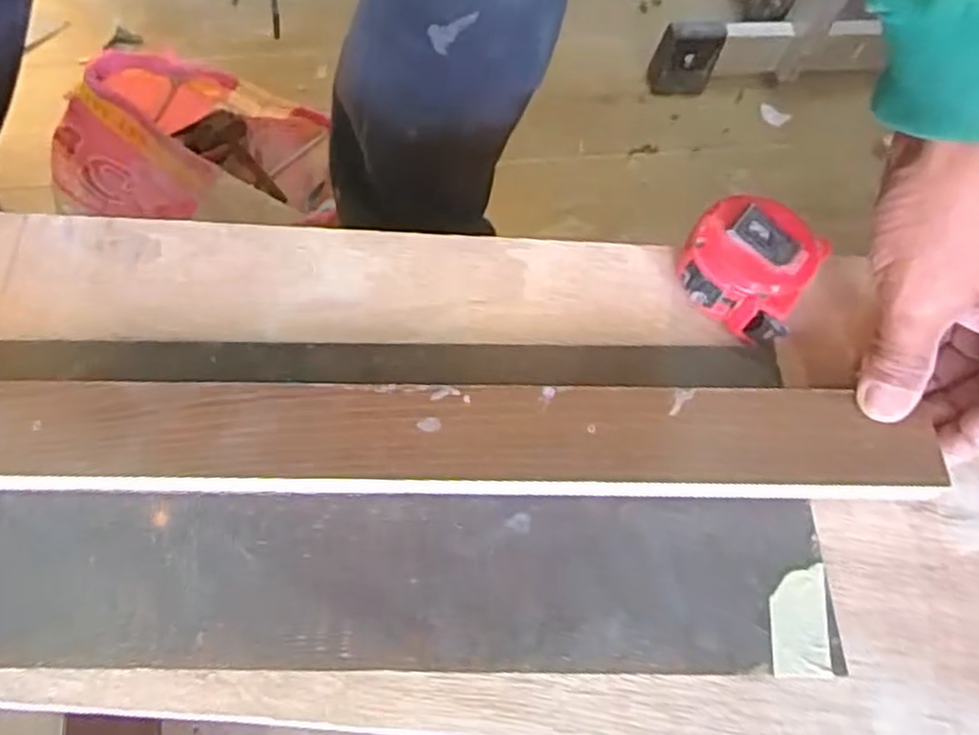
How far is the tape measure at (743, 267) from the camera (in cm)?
38.8
